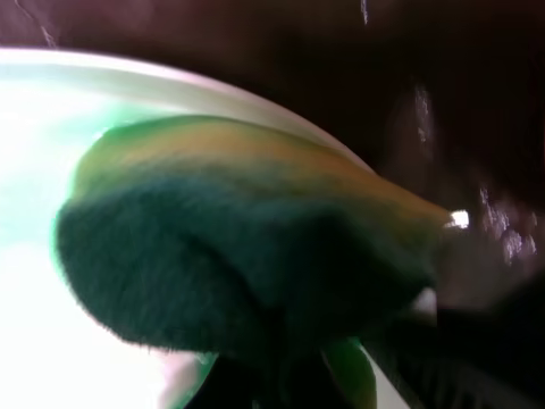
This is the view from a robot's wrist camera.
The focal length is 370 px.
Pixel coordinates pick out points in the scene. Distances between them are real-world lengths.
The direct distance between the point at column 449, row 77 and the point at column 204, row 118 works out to 7 cm.
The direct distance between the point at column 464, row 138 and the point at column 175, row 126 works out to 8 cm.
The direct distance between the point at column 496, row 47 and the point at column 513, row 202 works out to 6 cm.
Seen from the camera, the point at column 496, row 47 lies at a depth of 10 cm.
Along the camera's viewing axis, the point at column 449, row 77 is 10 cm out.
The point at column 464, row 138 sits 11 cm from the camera.
